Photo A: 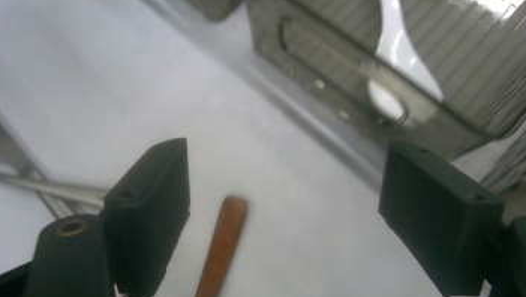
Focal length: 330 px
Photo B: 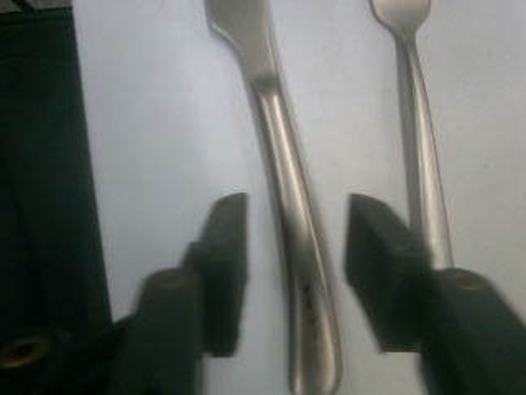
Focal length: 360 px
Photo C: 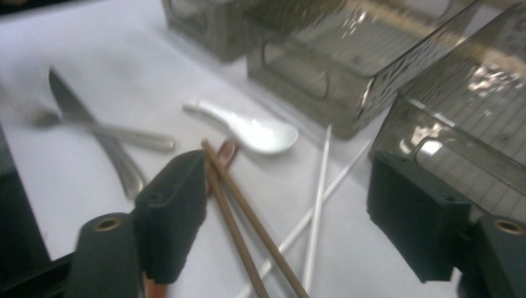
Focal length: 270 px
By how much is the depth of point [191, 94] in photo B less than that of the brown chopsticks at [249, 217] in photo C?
0.071 meters.
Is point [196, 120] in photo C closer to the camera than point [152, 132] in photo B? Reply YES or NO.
NO.
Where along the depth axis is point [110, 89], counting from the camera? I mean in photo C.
Roughly 0.311 meters.
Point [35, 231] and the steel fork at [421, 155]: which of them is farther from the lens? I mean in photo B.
Point [35, 231].
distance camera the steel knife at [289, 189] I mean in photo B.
Roughly 0.128 meters.
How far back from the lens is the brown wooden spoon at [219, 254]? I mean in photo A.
Roughly 0.189 meters.
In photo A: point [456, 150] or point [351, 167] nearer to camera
Point [456, 150].
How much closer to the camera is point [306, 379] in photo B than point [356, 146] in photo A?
0.093 meters.
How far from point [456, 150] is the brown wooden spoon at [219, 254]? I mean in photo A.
Roughly 0.135 meters.
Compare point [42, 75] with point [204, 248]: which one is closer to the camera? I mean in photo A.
Point [204, 248].
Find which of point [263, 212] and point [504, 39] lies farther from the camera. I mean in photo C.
Point [504, 39].
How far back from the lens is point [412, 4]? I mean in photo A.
Roughly 0.240 meters.
